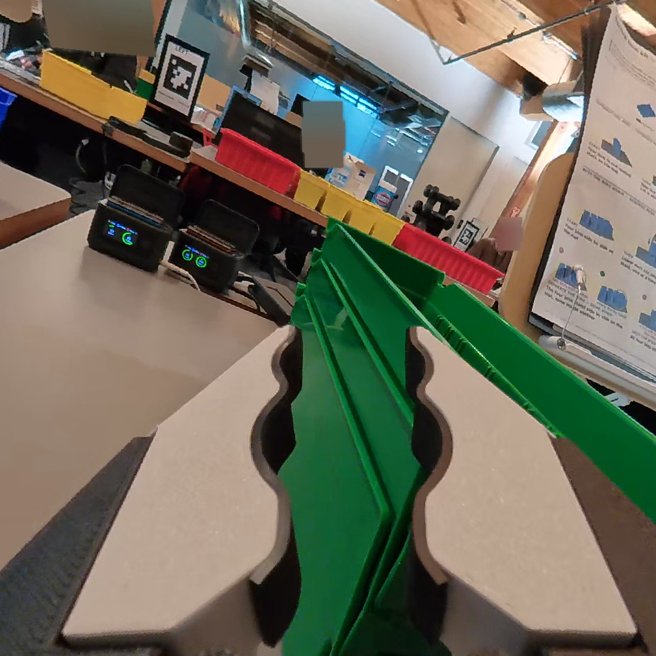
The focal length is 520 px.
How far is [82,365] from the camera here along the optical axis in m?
0.36

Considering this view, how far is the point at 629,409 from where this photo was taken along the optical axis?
2.63 meters

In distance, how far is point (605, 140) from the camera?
0.63 meters

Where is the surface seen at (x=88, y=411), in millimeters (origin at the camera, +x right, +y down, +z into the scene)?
(-142, 54, 318)

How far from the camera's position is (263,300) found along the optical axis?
685 millimetres

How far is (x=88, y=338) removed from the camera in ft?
1.32

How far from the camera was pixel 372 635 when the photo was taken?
15.6cm

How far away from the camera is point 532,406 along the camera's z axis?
25.9 cm

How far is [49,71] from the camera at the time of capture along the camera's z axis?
5.715 feet

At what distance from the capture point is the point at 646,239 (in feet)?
2.06
